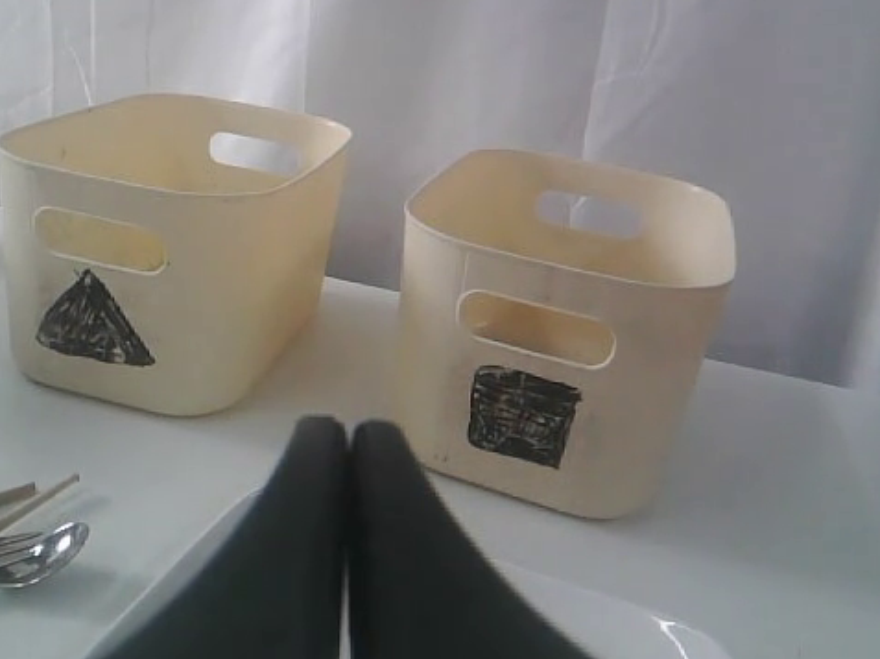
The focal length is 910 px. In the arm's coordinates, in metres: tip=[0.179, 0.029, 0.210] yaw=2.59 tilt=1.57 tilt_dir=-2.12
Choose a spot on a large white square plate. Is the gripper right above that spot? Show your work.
Large white square plate: at (628, 652)
Where the gripper would land: below the picture
Error right in the picture ≈ 0.144 m
Error up in the picture ≈ 0.215 m
Picture right, in the arm's axes = (cos(yaw), sin(yaw)) = (cos(2.59), sin(2.59)) = (-0.852, 0.524)
Picture up, in the arm's axes = (-sin(yaw), cos(yaw)) = (-0.524, -0.852)
Move = error right * picture right + error up * picture up = 0.144 * (-0.852, 0.524) + 0.215 * (-0.524, -0.852) = (-0.235, -0.108) m
New position = tip + move = (0.179, 0.029) + (-0.235, -0.108) = (-0.056, -0.079) m
Distance to move = sqrt((-0.235)^2 + (-0.108)^2) = 0.259 m
Lined up (within 0.02 m)? 0.259 >= 0.02, so no
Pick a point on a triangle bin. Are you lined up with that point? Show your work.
Triangle bin: at (168, 240)
Where the gripper would land: below the picture
Error right in the picture ≈ -0.087 m
Error up in the picture ≈ 0.359 m
Picture right, in the arm's axes = (cos(yaw), sin(yaw)) = (cos(2.59), sin(2.59)) = (-0.852, 0.524)
Picture up, in the arm's axes = (-sin(yaw), cos(yaw)) = (-0.524, -0.852)
Move = error right * picture right + error up * picture up = -0.087 * (-0.852, 0.524) + 0.359 * (-0.524, -0.852) = (-0.114, -0.351) m
New position = tip + move = (0.179, 0.029) + (-0.114, -0.351) = (0.065, -0.322) m
Distance to move = sqrt((-0.114)^2 + (-0.351)^2) = 0.369 m
Lined up (within 0.02 m)? 0.369 >= 0.02, so no
